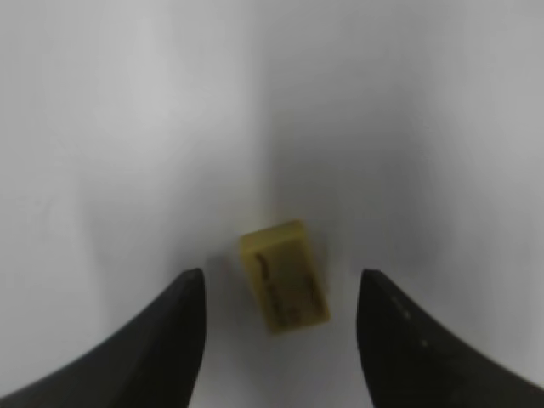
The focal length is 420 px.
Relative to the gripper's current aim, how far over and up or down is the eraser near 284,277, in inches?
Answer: right 0.0 inches, up 0.2 inches
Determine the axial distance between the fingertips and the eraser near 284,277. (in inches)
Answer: ~0.4 inches
